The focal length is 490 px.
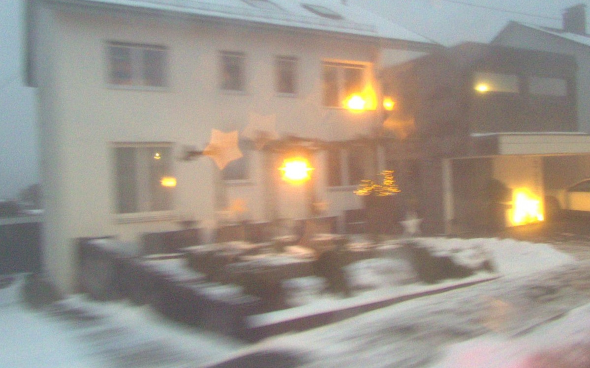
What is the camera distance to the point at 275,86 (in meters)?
16.1

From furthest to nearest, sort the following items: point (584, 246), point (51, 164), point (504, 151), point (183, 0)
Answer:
point (51, 164) → point (504, 151) → point (584, 246) → point (183, 0)

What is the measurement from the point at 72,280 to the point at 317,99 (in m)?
9.62

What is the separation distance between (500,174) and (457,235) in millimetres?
3321

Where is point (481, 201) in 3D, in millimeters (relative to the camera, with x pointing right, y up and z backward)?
(6152, -552, -16762)

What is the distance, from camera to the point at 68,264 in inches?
498

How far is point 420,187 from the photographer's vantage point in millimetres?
19459

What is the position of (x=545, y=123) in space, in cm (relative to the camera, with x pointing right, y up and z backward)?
(807, 191, -1659)

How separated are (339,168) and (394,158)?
3.18 meters

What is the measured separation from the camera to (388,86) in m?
18.3

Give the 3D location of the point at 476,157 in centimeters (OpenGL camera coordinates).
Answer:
(588, 82, -1650)

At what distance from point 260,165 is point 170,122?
10.7 feet

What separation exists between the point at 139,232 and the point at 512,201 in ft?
40.7

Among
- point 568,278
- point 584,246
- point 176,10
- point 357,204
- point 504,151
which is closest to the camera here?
point 176,10

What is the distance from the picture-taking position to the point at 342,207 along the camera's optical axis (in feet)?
57.5

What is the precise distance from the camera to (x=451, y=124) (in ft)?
51.0

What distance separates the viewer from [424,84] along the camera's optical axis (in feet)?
53.8

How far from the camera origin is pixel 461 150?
599 inches

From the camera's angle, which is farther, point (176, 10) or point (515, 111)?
point (515, 111)

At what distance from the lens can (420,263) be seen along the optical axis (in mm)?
7059

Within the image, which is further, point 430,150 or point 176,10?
point 430,150

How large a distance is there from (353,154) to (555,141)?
6562 millimetres

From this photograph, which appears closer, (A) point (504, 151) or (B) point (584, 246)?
(B) point (584, 246)
